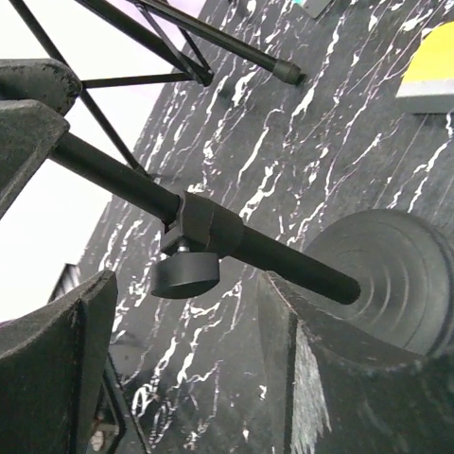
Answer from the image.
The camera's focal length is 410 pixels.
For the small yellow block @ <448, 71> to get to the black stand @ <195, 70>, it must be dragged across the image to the left.
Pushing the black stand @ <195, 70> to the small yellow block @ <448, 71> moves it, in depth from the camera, closer
